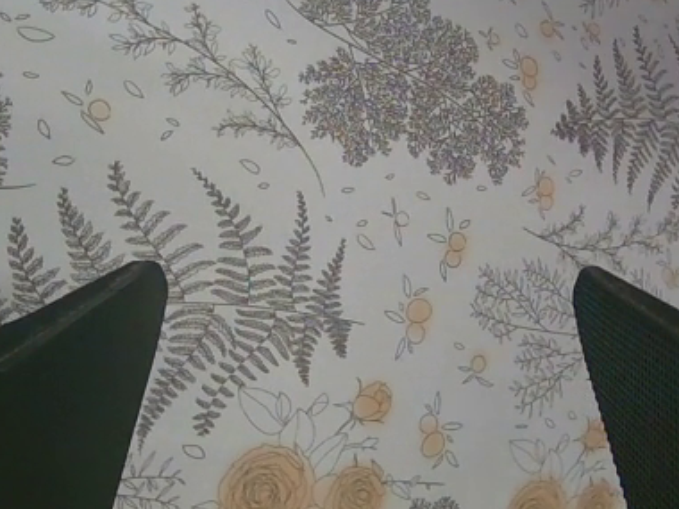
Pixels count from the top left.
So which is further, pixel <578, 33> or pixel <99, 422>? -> pixel <578, 33>
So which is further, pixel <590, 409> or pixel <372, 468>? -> pixel <590, 409>
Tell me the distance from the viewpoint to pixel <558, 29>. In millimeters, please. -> 343 millimeters
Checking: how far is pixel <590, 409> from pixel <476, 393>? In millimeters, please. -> 77 millimeters
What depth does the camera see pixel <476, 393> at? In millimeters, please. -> 330 millimeters
